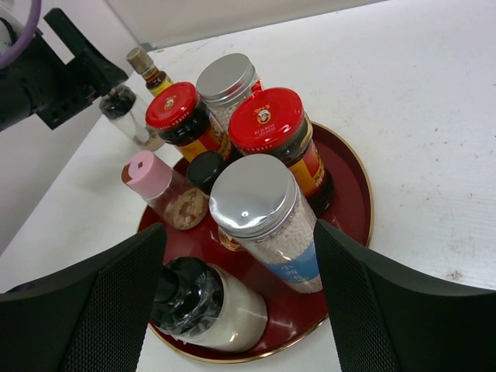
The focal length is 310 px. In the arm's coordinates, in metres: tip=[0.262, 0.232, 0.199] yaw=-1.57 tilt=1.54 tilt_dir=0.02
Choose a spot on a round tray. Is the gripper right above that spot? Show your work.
Round tray: at (297, 313)
Spot straight below the gripper: (330, 318)
Offset right in the picture ≈ -0.029 m
Offset up in the picture ≈ 0.006 m
Picture right, in the arm's axes = (cos(yaw), sin(yaw)) = (cos(-1.57), sin(-1.57)) = (0.001, -1.000)
Picture up, in the arm's axes = (-sin(yaw), cos(yaw)) = (1.000, 0.001)
Move = offset right · picture right + offset up · picture up = -0.029 · (0.001, -1.000) + 0.006 · (1.000, 0.001) = (0.006, 0.029) m
Target = tip + move = (0.262, 0.232) + (0.006, 0.029) = (0.268, 0.261) m
Length of the move = √(0.006² + 0.029²) = 0.030 m
Lined up (within 0.02 m)? 0.030 ≥ 0.02, so no
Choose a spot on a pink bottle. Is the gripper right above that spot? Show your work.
Pink bottle: at (178, 201)
Spot straight below the gripper: (330, 318)
Offset right in the picture ≈ -0.147 m
Offset up in the picture ≈ 0.138 m
Picture right, in the arm's axes = (cos(yaw), sin(yaw)) = (cos(-1.57), sin(-1.57)) = (0.001, -1.000)
Picture up, in the arm's axes = (-sin(yaw), cos(yaw)) = (1.000, 0.001)
Move = offset right · picture right + offset up · picture up = -0.147 · (0.001, -1.000) + 0.138 · (1.000, 0.001) = (0.138, 0.147) m
Target = tip + move = (0.262, 0.232) + (0.138, 0.147) = (0.400, 0.379) m
Length of the move = √(0.138² + 0.147²) = 0.202 m
Lined up (within 0.02 m)? 0.202 ≥ 0.02, so no
